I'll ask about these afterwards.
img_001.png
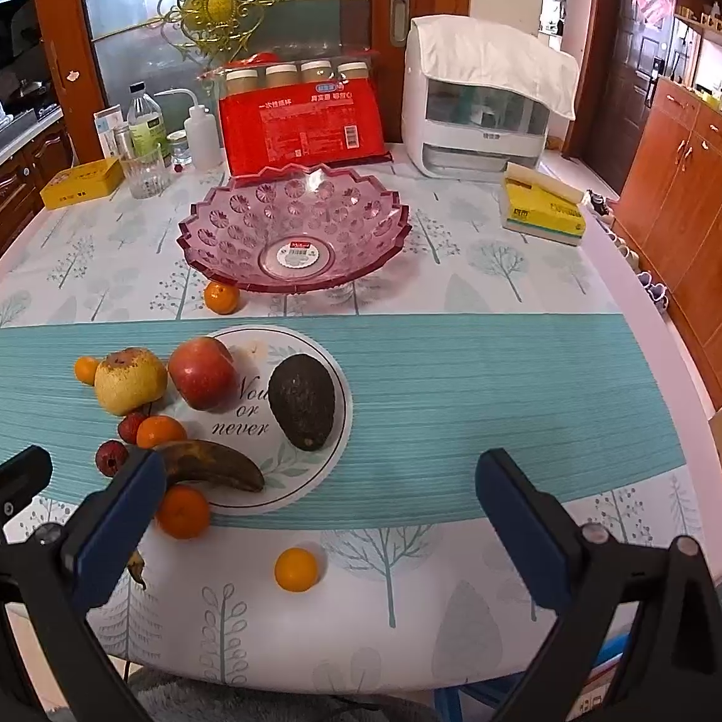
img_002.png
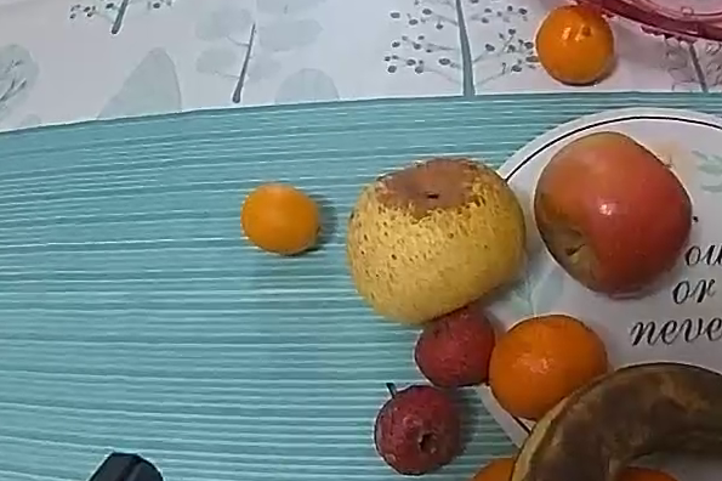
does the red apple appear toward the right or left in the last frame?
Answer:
right
